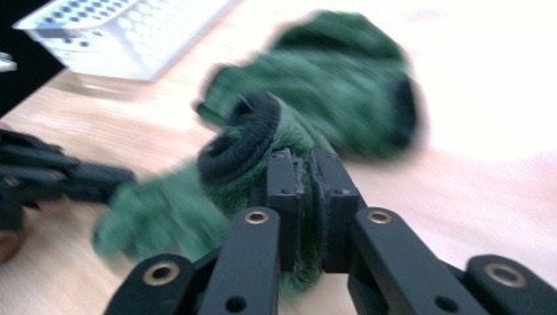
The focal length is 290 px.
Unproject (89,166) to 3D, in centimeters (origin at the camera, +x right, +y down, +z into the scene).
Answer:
(-14.3, 0.7, 21.6)

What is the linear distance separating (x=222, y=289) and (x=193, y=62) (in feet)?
1.129

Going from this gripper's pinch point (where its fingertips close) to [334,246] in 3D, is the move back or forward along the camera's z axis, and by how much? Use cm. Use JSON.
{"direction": "back", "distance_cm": 3.3}

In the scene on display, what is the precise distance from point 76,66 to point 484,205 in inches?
19.54

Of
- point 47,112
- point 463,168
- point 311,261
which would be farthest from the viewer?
point 47,112

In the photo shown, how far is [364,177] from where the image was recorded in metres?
0.181

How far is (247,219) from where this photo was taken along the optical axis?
2.76 inches

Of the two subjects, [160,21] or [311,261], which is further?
[160,21]

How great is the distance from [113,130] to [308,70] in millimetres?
220

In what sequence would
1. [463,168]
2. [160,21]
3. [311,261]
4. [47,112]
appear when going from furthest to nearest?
[47,112] > [160,21] > [463,168] > [311,261]

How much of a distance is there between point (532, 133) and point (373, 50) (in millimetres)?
120

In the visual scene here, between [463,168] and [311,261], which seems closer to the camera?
[311,261]

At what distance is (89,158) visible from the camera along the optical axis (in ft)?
0.933

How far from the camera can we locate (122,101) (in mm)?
340

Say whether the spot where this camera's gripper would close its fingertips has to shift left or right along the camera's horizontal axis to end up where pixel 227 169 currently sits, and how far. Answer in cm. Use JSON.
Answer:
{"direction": "left", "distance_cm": 2.9}

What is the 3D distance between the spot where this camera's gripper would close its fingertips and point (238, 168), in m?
0.025

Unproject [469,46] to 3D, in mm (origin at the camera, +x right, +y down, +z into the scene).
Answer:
(153, -89, 227)

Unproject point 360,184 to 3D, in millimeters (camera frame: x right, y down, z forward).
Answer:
(52, 17, 178)

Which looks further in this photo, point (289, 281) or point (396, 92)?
point (396, 92)

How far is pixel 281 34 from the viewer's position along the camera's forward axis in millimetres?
273

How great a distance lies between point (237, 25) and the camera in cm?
38.1

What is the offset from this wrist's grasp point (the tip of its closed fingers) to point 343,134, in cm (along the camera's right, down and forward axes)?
(3.2, -2.1, 6.4)

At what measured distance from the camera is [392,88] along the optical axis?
6.71 inches

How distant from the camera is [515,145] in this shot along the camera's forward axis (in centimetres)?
16.5

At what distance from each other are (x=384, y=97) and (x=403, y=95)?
0.012 meters

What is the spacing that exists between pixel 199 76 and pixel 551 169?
0.307 m

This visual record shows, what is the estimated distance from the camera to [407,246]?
60mm
